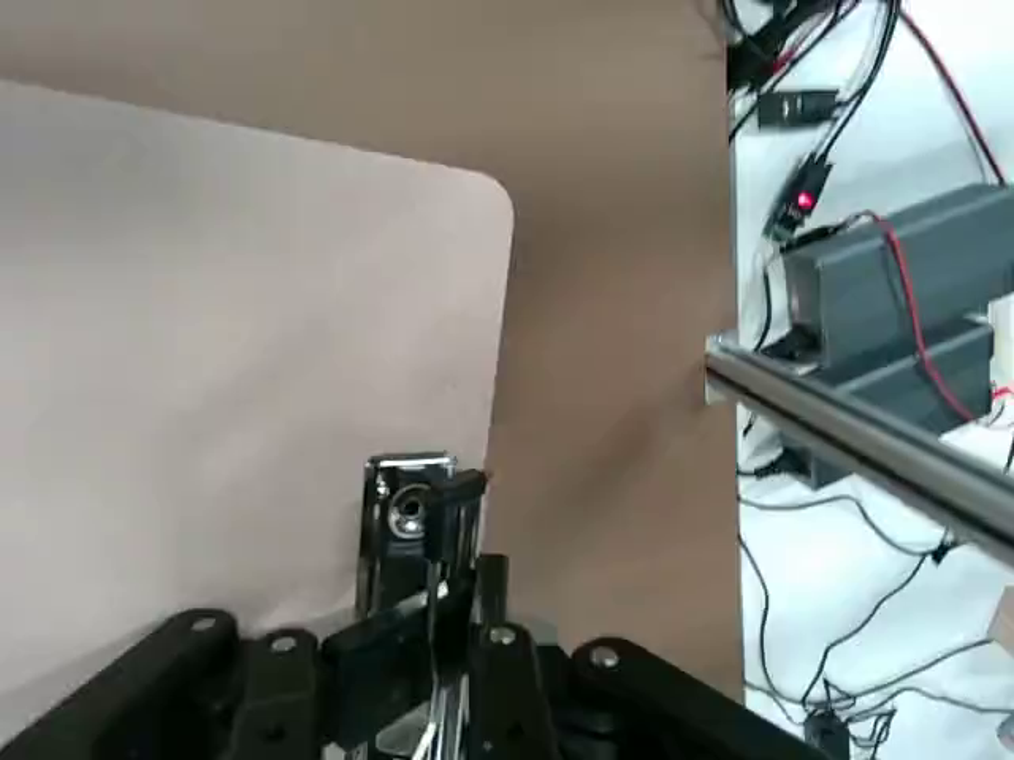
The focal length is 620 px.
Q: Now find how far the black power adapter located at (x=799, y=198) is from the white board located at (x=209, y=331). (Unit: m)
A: 0.627
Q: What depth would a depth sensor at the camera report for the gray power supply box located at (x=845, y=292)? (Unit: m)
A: 0.607
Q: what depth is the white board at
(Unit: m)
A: 0.117
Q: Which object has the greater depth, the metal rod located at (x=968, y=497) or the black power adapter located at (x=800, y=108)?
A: black power adapter
